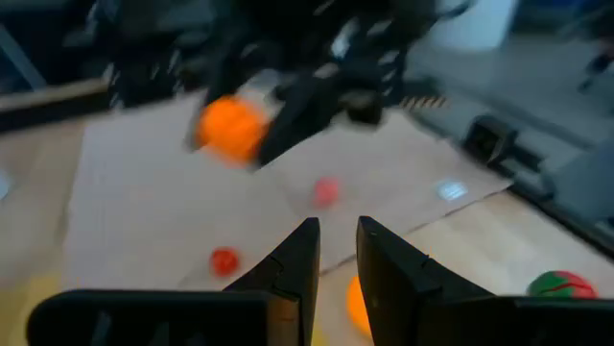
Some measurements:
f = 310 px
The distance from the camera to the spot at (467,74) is 263 centimeters.
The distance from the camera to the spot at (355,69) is 23 centimeters.
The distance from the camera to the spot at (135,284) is 28 centimeters.
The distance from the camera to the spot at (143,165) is 42 centimeters.
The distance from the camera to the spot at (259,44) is 26 centimeters.
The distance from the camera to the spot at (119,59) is 54 centimeters.
